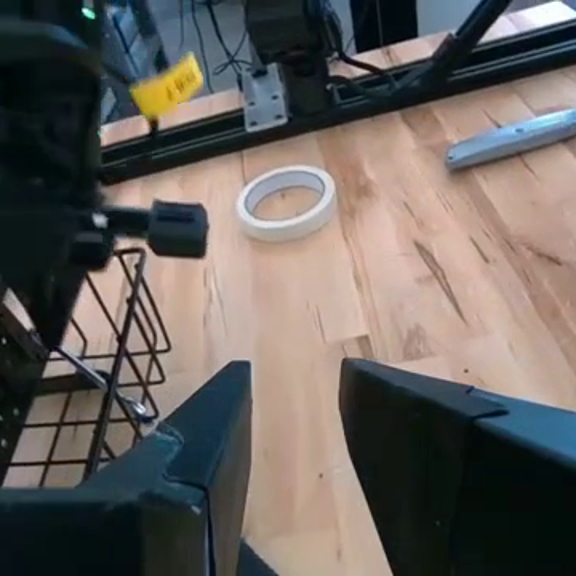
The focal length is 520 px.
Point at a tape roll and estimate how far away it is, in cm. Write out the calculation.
Location: (271, 231)
Opposite edges: (237, 204), (335, 204)
Apparent size = 335 - 237 = 98 px
Real size: about 10.1 cm
Distance from the camera = focal length * real size / apparent size = 520 * 10.1 / 98 = 53.6 cm
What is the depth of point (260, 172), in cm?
59.4
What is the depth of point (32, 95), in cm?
24.2
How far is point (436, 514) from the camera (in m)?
0.07
